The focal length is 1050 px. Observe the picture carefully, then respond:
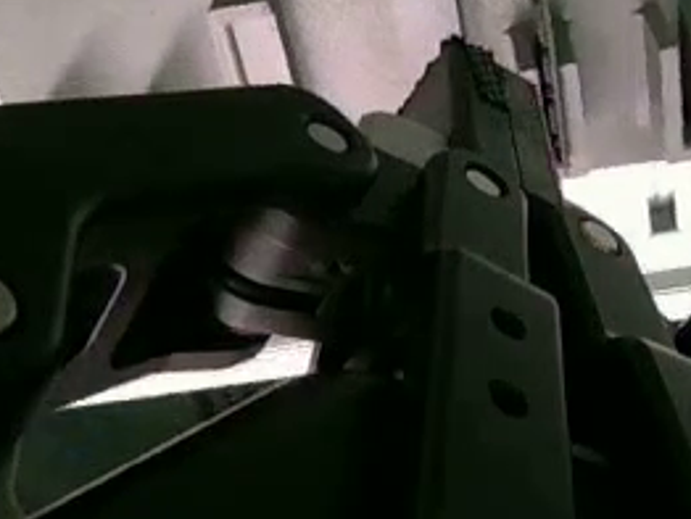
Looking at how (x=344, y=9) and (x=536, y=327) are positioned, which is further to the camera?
(x=344, y=9)

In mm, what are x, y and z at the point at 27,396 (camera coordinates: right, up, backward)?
(-23, -10, -77)

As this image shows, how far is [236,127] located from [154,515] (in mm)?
50

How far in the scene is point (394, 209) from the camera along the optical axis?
12.0cm

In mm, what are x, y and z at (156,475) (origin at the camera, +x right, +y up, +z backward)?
(-13, -15, -76)

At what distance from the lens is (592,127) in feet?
0.969

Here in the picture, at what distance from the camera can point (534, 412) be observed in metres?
0.087

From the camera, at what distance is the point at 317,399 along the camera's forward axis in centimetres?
8.8

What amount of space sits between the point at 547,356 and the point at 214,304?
3.8cm

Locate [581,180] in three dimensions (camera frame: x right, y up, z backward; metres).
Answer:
(0.072, 0.024, -0.313)

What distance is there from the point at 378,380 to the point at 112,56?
221 millimetres

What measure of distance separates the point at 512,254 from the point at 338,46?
183 mm

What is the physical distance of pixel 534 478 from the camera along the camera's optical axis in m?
0.080

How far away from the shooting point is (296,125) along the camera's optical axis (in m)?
0.116

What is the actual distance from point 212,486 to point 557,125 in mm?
209

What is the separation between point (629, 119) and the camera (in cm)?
29.3

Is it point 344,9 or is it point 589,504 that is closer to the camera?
point 589,504

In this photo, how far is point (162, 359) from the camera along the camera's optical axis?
112mm

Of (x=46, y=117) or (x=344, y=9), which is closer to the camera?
(x=46, y=117)

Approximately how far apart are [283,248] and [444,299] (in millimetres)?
24

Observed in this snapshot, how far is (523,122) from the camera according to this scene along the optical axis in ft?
0.496
